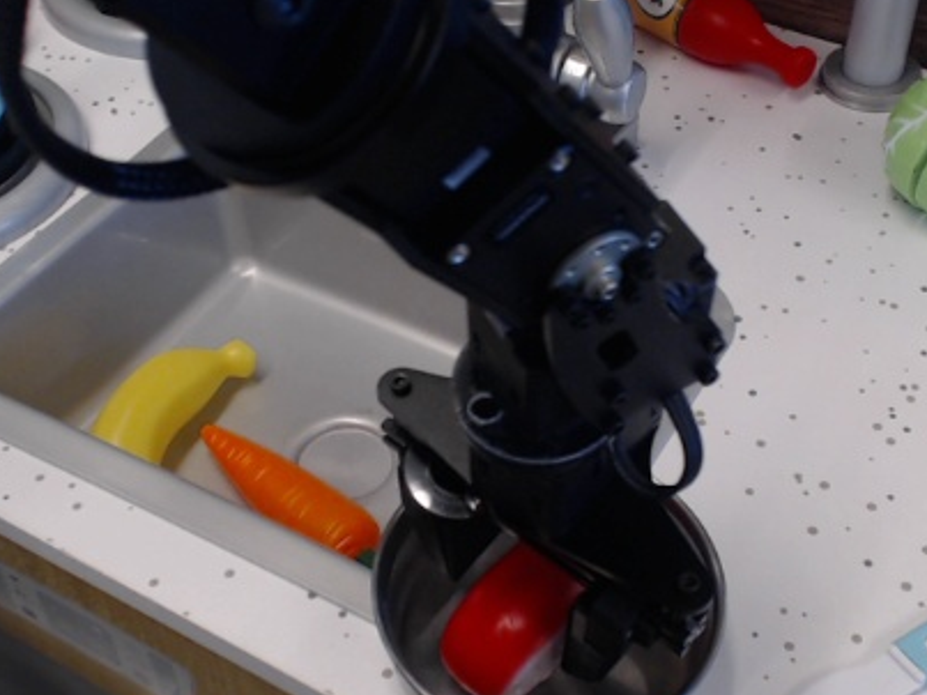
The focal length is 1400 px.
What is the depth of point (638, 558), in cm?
33.9
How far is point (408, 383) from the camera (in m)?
0.366
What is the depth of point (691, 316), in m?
0.292
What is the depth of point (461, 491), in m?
0.375
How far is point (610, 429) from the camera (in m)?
0.297
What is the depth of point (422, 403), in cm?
36.3
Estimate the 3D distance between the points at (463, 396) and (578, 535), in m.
0.054
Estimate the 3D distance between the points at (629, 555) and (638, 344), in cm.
8.3
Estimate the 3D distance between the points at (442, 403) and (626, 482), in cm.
5.2
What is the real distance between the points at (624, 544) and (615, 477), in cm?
1.9
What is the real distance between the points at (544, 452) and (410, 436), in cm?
8.3
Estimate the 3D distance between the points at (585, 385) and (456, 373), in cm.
4.8
